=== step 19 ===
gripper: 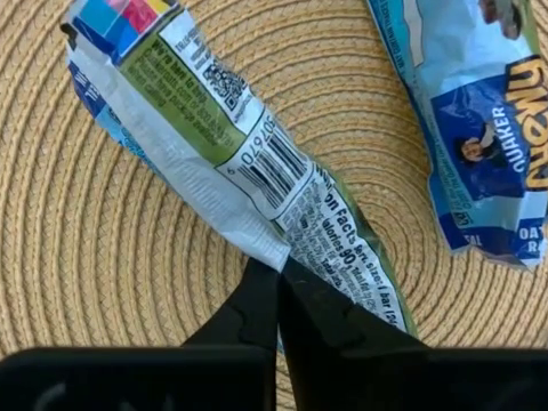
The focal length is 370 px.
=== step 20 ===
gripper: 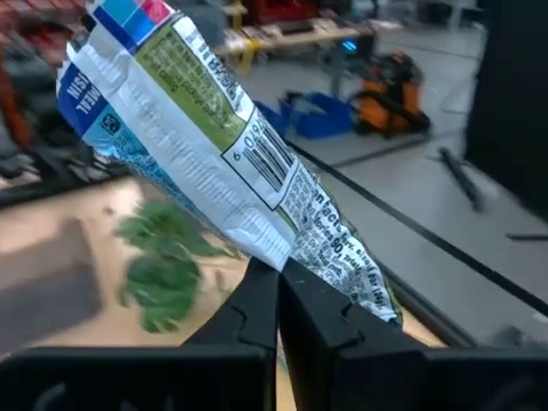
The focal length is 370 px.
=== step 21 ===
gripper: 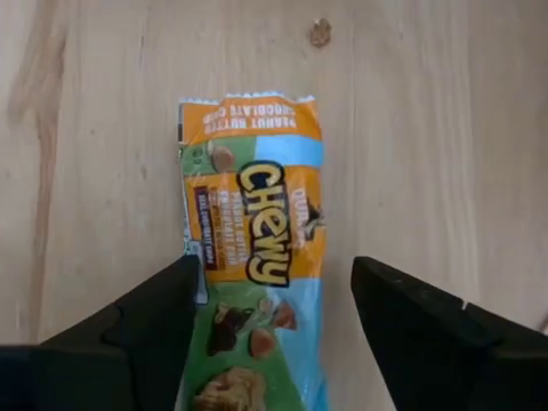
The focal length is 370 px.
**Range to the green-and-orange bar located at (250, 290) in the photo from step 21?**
Roughly 88 millimetres.

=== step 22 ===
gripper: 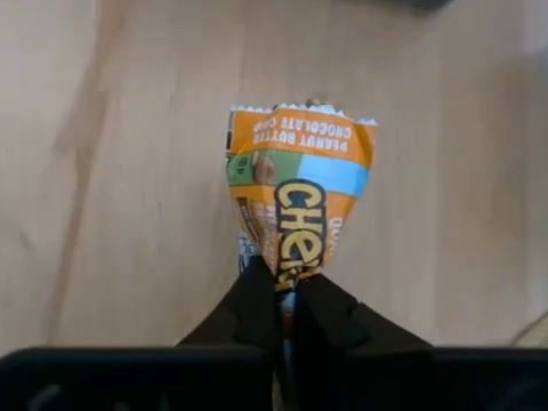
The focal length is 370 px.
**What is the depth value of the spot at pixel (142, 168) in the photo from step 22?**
Close to 129 millimetres.

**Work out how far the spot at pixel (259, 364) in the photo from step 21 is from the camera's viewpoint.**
That's 87 millimetres.

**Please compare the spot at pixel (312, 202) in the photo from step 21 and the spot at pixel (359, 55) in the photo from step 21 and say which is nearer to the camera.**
The spot at pixel (312, 202) in the photo from step 21 is closest.

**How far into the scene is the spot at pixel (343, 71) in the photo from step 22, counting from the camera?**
I'd say 161 millimetres.

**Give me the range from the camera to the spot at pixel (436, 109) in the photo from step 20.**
It's about 3324 millimetres away.

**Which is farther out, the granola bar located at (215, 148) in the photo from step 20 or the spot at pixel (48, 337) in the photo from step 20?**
The more distant is the spot at pixel (48, 337) in the photo from step 20.

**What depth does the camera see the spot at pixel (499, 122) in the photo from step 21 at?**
Maybe 143 millimetres.

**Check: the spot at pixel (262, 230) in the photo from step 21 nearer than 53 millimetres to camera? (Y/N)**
N

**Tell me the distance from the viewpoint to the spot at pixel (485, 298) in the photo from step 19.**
That's 138 millimetres.

